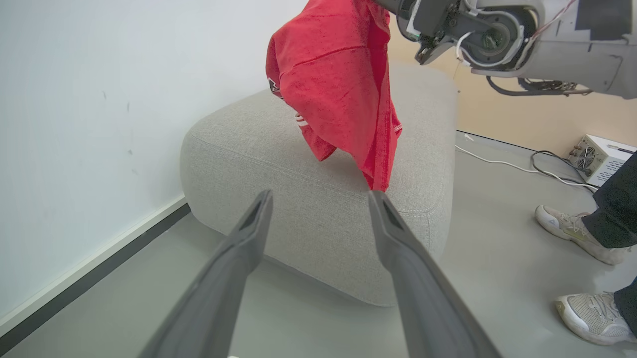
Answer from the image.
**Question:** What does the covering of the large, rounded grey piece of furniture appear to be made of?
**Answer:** It appears to be covered in a woven fabric.

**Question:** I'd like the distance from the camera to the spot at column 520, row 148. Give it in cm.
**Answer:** 121.9

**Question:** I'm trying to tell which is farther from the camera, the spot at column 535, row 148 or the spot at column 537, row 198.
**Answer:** spot at column 535, row 148

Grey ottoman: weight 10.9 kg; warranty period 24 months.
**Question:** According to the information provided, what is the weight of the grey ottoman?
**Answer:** 10.9 kg

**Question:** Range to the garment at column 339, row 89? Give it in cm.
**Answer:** 27.2

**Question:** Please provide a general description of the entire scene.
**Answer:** A robotic arm holds a red cloth over a grey upholstered ottoman that stands beside a pale wall on a smooth grey floor. Two dark gripper fingers extend into view from the bottom of the image. On the right, the feet of a person wearing light-coloured shoes are visible, along with cables and a pale box on the floor.

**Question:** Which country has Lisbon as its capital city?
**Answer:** Portugal

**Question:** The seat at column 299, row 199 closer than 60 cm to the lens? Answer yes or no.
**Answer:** Yes.

